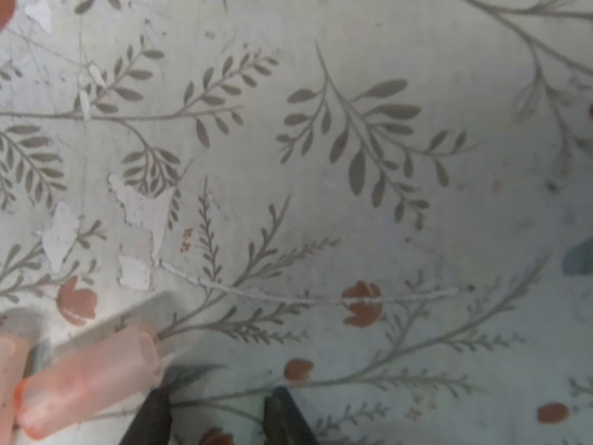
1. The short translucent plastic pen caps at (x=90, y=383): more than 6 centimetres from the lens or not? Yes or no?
Yes.
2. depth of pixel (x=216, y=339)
9.3 centimetres.
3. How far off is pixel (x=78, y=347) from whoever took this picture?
8.5 centimetres.
